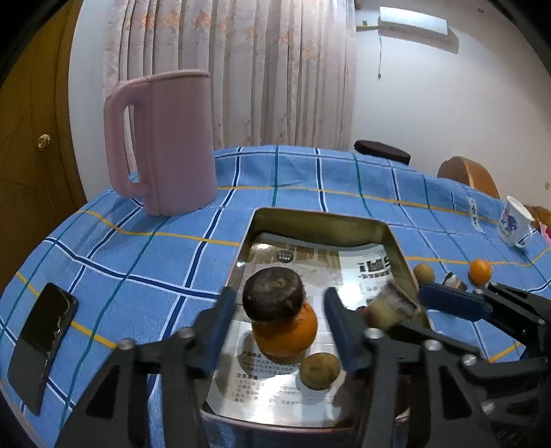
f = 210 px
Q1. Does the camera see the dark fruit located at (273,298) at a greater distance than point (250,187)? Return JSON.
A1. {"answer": false}

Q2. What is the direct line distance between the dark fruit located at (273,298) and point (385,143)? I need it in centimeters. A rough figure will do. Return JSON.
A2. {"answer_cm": 269}

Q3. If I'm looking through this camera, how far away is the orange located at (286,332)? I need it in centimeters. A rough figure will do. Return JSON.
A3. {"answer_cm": 12}

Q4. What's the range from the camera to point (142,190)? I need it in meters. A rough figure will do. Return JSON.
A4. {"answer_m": 0.25}

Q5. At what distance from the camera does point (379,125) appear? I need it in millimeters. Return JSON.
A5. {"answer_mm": 2076}

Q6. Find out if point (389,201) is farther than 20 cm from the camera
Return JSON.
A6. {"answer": true}

